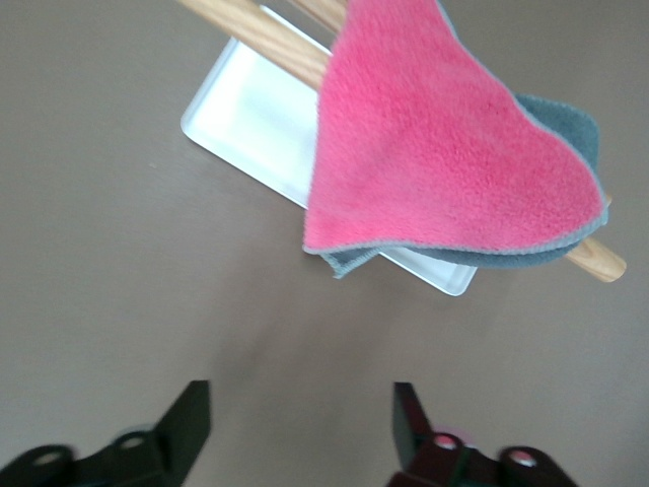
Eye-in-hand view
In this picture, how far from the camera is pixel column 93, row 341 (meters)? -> 0.260 meters
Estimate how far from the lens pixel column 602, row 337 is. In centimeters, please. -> 33.6 centimeters
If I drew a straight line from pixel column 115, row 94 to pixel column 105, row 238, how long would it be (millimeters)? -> 96 millimeters
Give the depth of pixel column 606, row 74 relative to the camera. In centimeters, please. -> 33.0 centimeters
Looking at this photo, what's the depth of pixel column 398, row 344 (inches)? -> 11.8 inches
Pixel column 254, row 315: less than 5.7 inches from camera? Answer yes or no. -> no
